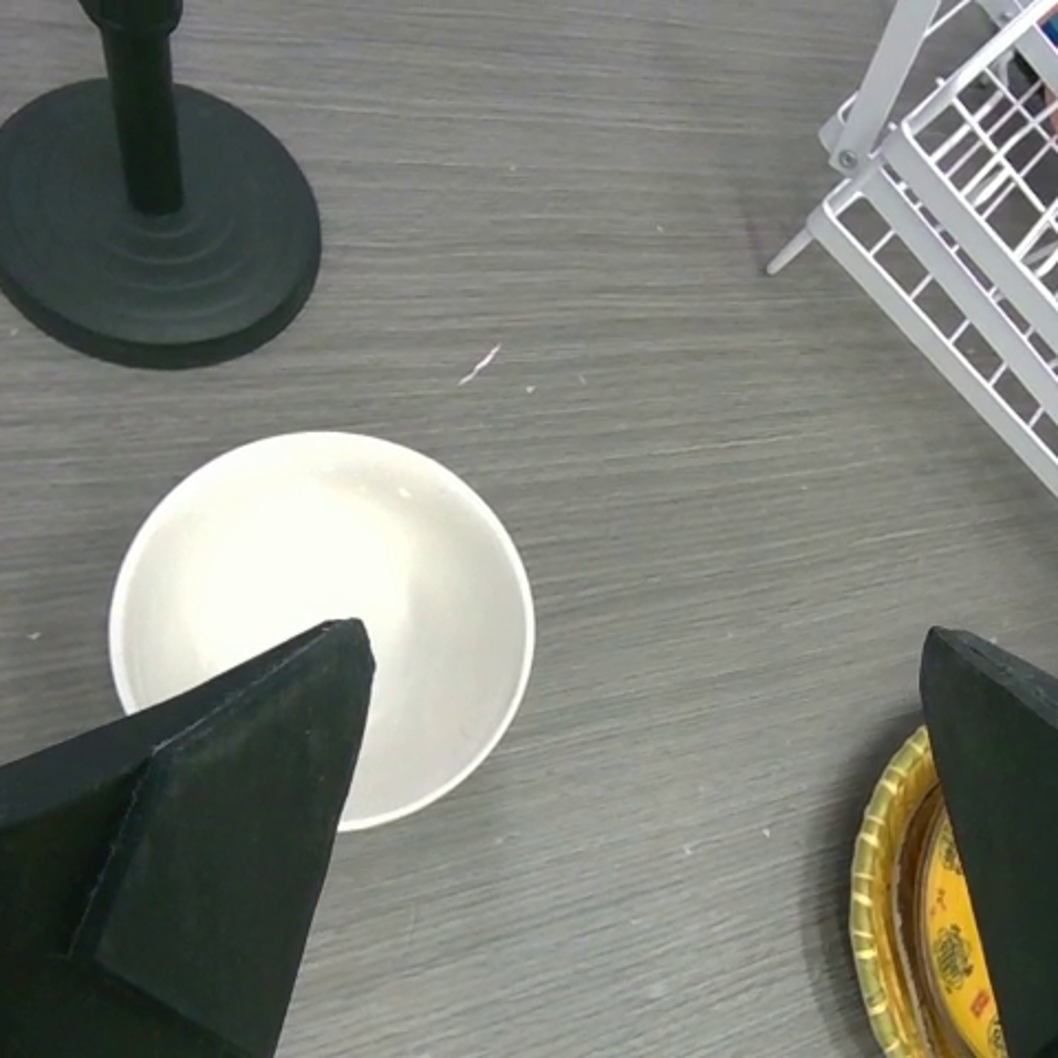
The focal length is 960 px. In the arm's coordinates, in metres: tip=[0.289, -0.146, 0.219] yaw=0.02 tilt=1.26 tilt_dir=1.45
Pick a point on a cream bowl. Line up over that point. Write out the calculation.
Cream bowl: at (366, 563)
Going straight down, the gripper lands at: (450, 757)
Offset right in the image ≈ -0.025 m
Offset up in the image ≈ 0.069 m
Image right, in the arm's axes = (cos(yaw), sin(yaw)) = (cos(0.02), sin(0.02)) = (1.000, 0.020)
Image up, in the arm's axes = (-sin(yaw), cos(yaw)) = (-0.020, 1.000)
Move = offset right * image right + offset up * image up = -0.025 * (1.000, 0.020) + 0.069 * (-0.020, 1.000) = (-0.026, 0.069) m
Goal = tip + move = (0.289, -0.146) + (-0.026, 0.069) = (0.263, -0.077) m
Length of the move = sqrt((-0.026)^2 + 0.069^2) = 0.074 m
Lined up already (within 0.02 m)? 0.074 >= 0.02, so no
